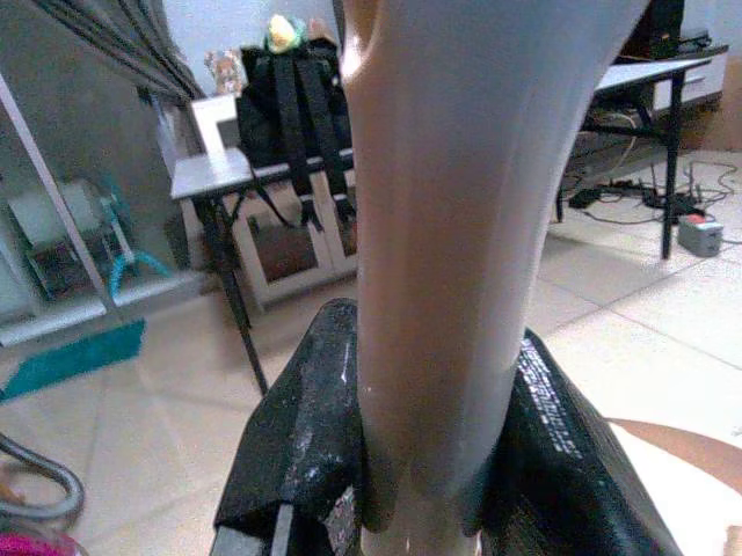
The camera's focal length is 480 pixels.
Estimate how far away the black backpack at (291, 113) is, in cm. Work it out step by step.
Real size ≈ 34.1 cm
Opposite edges: (284, 53), (306, 222)
Apparent size = √((306 - 284)² + (222 - 53)²) = 170 px
Depth = focal length × real size / apparent size = 480 × 34.1 / 170 = 96.3 cm
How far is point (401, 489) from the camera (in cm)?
6.3
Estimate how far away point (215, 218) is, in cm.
107.3
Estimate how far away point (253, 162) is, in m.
1.070
